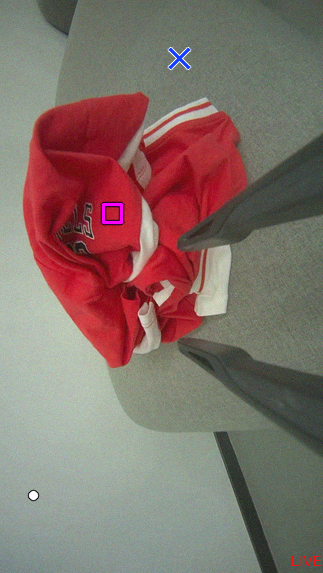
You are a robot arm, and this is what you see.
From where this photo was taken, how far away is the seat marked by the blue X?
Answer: 23.2 centimetres
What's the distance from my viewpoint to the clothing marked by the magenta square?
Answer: 13.3 centimetres
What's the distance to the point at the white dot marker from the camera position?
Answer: 33.2 centimetres
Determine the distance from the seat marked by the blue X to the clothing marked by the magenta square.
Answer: 23.2 centimetres
